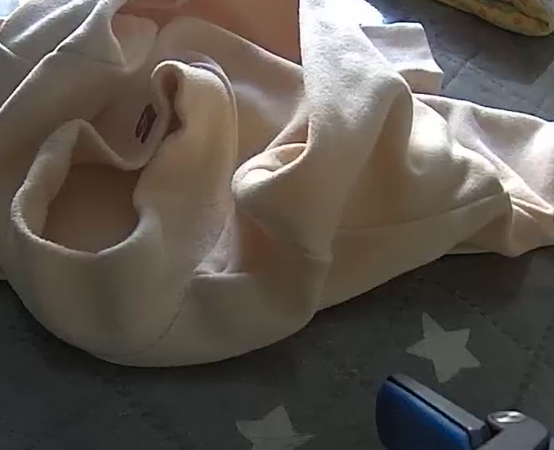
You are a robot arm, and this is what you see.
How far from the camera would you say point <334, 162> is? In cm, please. In camera coordinates, point <334, 162> has a depth of 17.5 cm.
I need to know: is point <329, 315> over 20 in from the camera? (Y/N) N
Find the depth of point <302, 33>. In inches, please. The estimated depth of point <302, 33> from the camera is 8.5 in.
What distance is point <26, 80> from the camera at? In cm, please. The estimated depth of point <26, 80> from the camera is 19.8 cm.
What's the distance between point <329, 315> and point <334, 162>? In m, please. distance from point <329, 315> to point <334, 162> is roughly 0.057 m
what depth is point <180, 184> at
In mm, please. In this image, the depth of point <180, 184> is roughly 200 mm.
